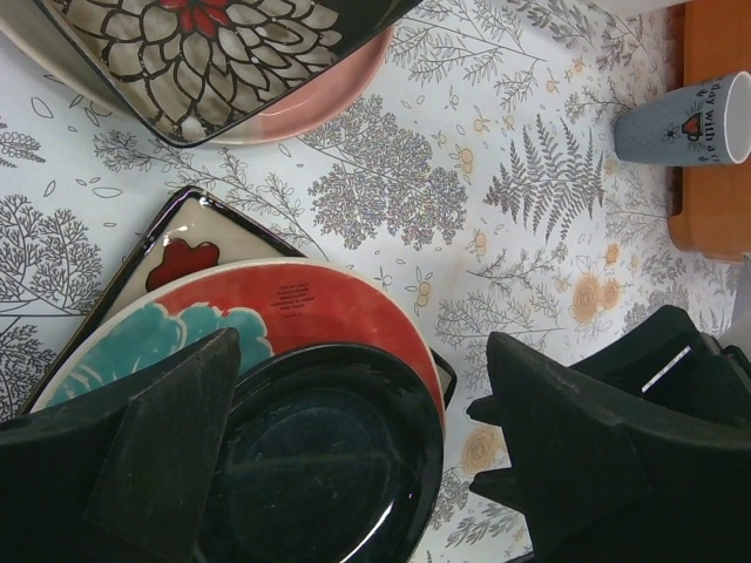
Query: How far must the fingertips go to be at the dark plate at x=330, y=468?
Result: 4.3 in
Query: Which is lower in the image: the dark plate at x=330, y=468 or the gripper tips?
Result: the dark plate at x=330, y=468
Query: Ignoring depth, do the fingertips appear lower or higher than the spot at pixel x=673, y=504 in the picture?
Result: higher
